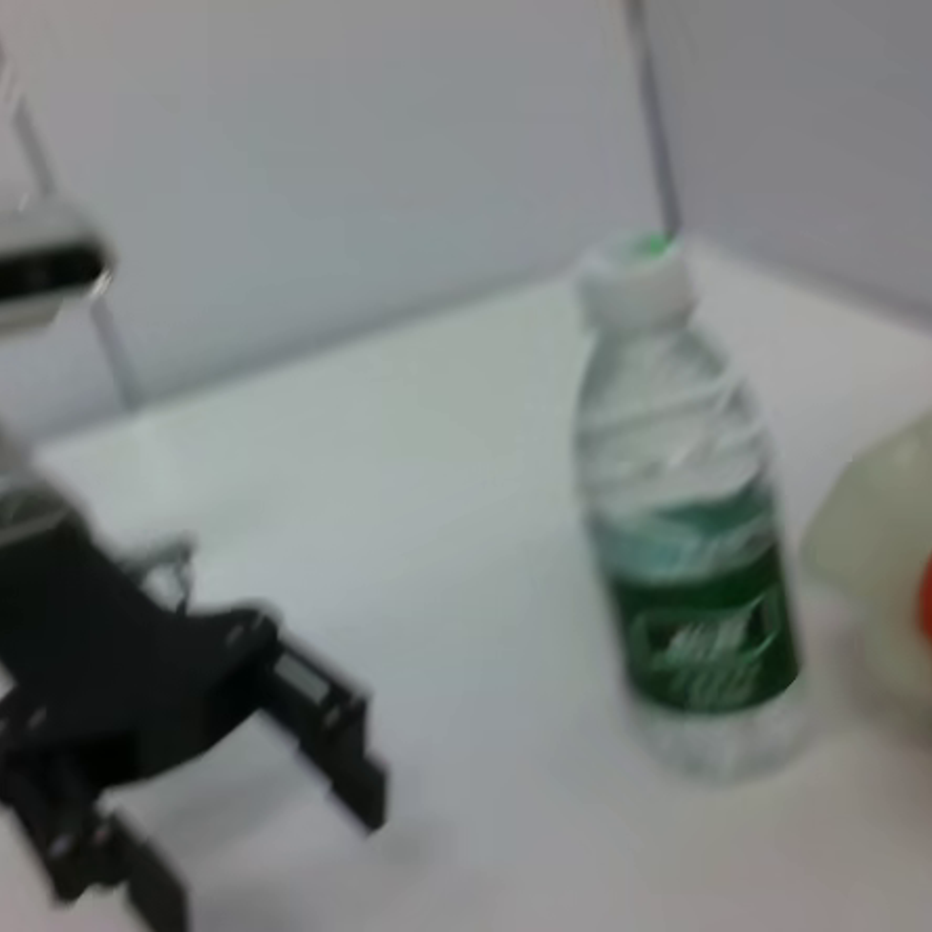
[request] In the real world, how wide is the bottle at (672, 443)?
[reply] 5.6 cm
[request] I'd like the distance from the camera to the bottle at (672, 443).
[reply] 36.6 cm
